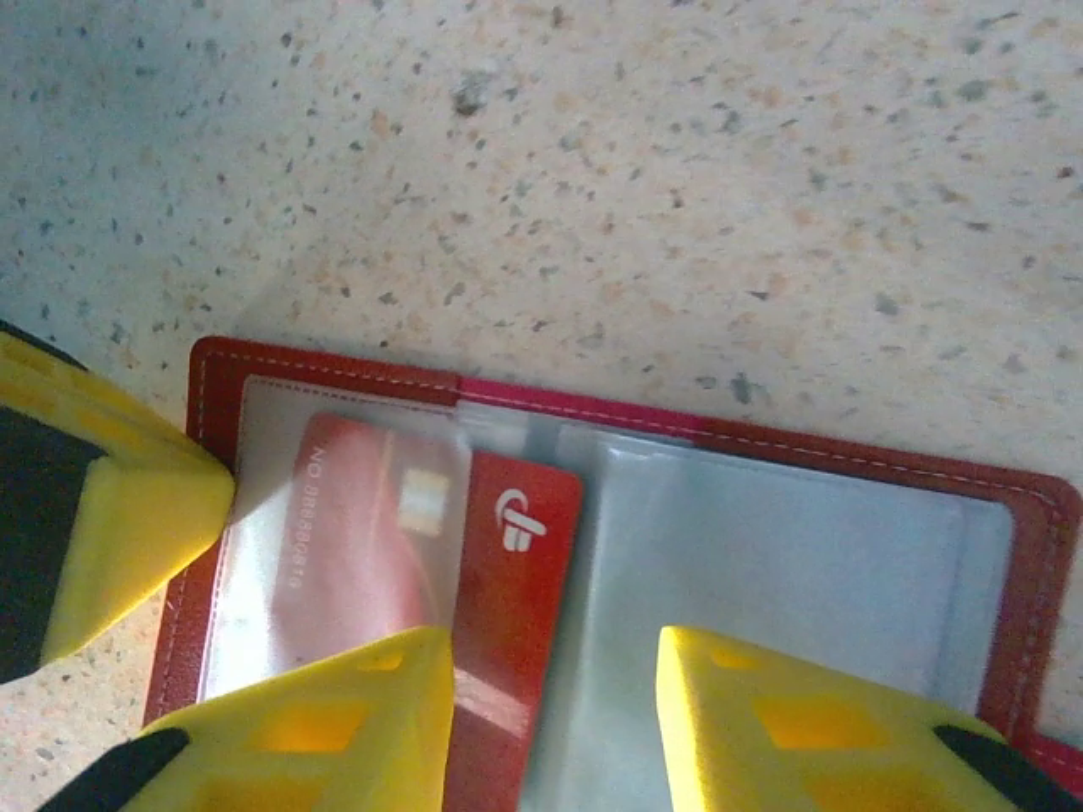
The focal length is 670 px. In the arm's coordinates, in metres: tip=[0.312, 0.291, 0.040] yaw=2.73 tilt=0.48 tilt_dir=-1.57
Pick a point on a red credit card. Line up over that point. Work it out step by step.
Red credit card: pixel (525, 503)
Spot straight below the gripper: (578, 612)
Error right in the picture: about -0.009 m
Error up in the picture: about 0.019 m
Picture right, in the arm's axes = (cos(yaw), sin(yaw)) = (cos(2.73), sin(2.73)) = (-0.916, 0.400)
Picture up, in the arm's axes = (-sin(yaw), cos(yaw)) = (-0.400, -0.916)
Move = error right * picture right + error up * picture up = -0.009 * (-0.916, 0.400) + 0.019 * (-0.400, -0.916) = (0.001, -0.021) m
Goal = tip + move = (0.312, 0.291) + (0.001, -0.021) = (0.313, 0.270) m
Length of the move = sqrt(0.001^2 + (-0.021)^2) = 0.021 m
Lined up already (within 0.02 m)? 0.021 >= 0.02, so no
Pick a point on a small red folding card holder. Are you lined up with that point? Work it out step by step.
Small red folding card holder: pixel (1043, 503)
Spot straight below the gripper: (578, 612)
Error right in the picture: about 0.074 m
Error up in the picture: about 0.019 m
Picture right, in the arm's axes = (cos(yaw), sin(yaw)) = (cos(2.73), sin(2.73)) = (-0.916, 0.400)
Picture up, in the arm's axes = (-sin(yaw), cos(yaw)) = (-0.400, -0.916)
Move = error right * picture right + error up * picture up = 0.074 * (-0.916, 0.400) + 0.019 * (-0.400, -0.916) = (-0.075, 0.012) m
Goal = tip + move = (0.312, 0.291) + (-0.075, 0.012) = (0.237, 0.303) m
Length of the move = sqrt((-0.075)^2 + 0.012^2) = 0.076 m
Lined up (within 0.02 m)? 0.076 >= 0.02, so no
